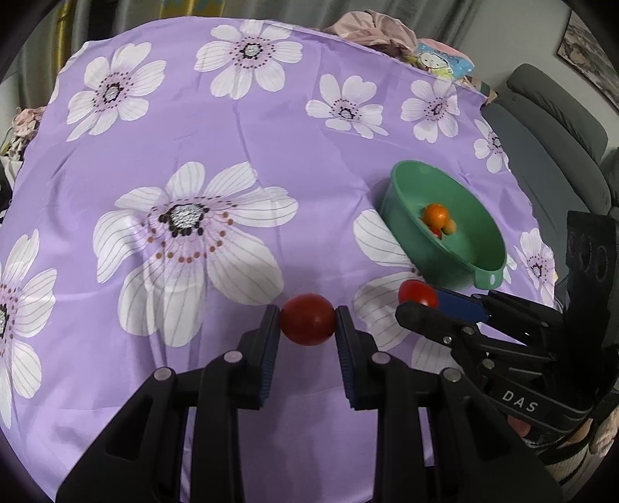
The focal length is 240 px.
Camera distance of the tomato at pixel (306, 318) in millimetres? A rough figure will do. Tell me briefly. That's 110mm.
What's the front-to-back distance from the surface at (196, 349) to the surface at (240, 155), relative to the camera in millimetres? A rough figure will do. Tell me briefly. Depth difference is 154mm.
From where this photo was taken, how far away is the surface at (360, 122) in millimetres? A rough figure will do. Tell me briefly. Estimated at 552mm.
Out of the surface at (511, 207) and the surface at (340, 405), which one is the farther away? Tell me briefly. The surface at (511, 207) is the farther one.
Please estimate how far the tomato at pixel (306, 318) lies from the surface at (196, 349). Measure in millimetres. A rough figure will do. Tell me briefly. My estimate is 121mm.
